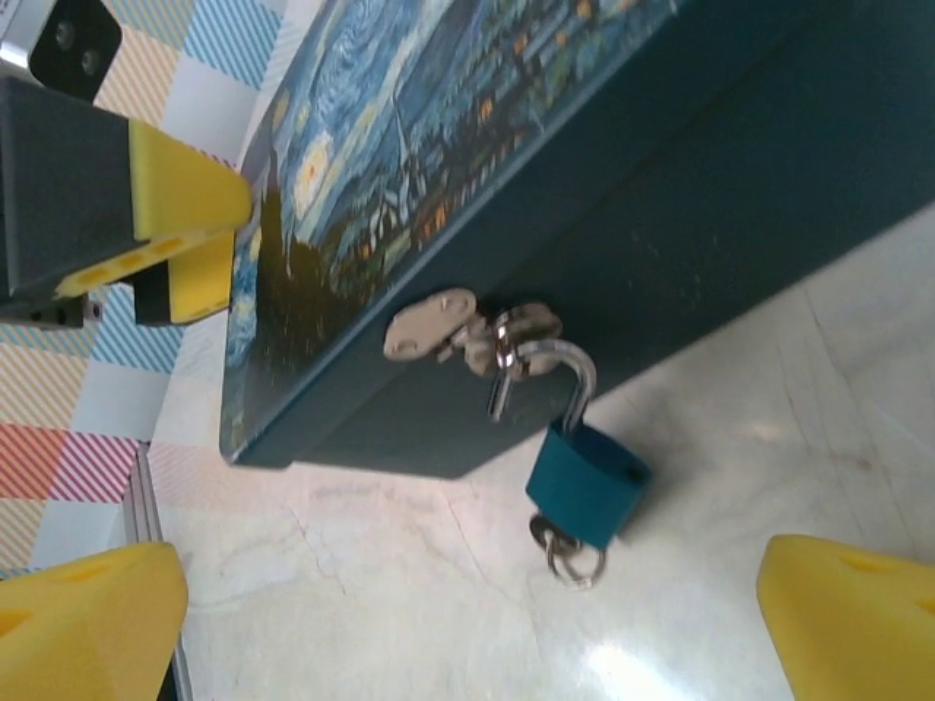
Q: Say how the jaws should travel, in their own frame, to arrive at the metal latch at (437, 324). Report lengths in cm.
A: Left 0.6 centimeters, then up 3.0 centimeters, then forward 2.9 centimeters.
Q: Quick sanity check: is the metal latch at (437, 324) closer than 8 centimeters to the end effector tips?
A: Yep.
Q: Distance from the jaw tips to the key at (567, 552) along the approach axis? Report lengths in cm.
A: 4.3 centimeters.
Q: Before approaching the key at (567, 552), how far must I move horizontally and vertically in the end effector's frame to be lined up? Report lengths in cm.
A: Right 2.6 centimeters, then down 4.0 centimeters.
